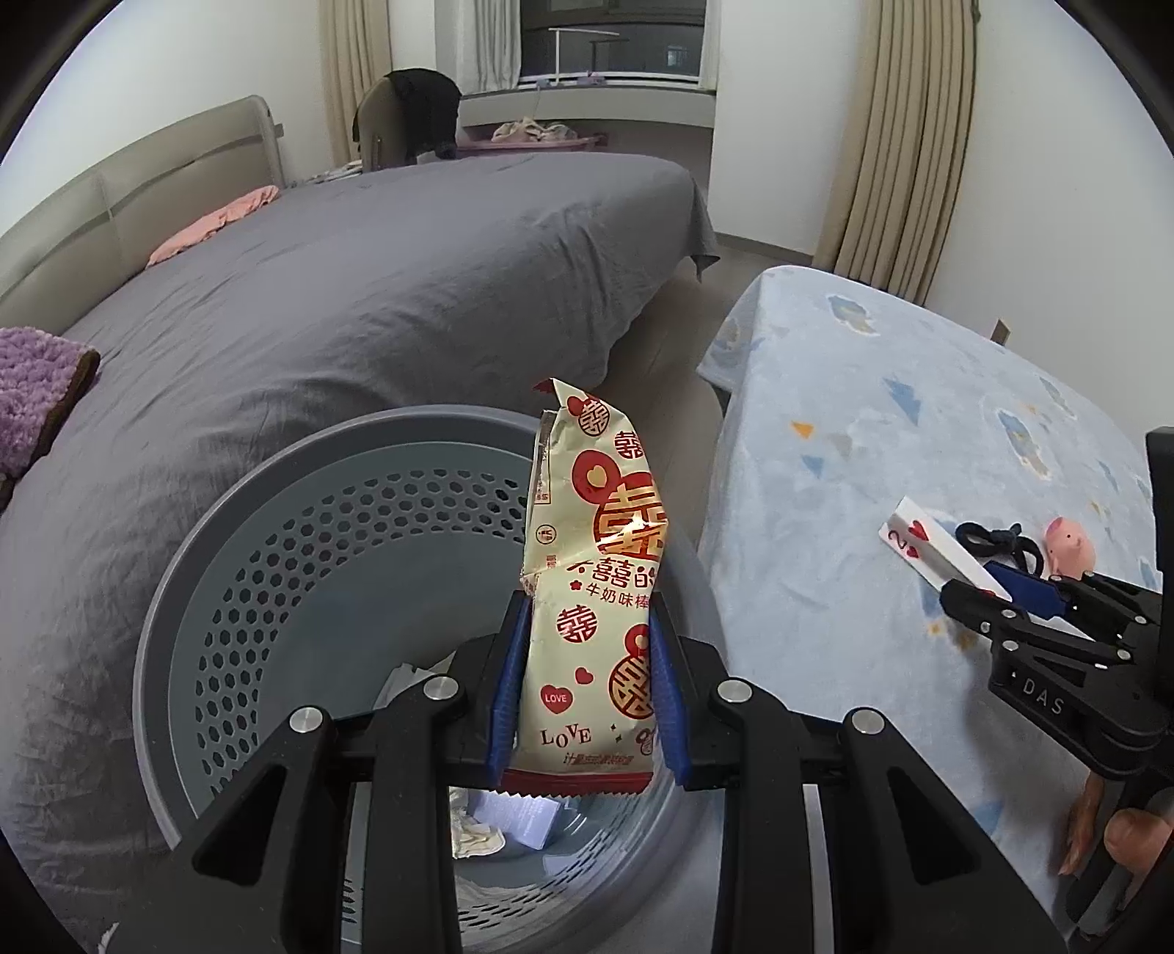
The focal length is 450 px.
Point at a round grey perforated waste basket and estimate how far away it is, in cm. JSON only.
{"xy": [243, 588], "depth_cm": 19.9}
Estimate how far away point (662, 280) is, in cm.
92.4
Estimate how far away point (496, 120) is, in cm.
180.6
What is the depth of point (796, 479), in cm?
21.8
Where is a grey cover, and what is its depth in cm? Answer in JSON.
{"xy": [367, 294], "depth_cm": 33.6}
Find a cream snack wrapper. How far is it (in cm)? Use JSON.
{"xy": [595, 588], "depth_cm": 11.3}
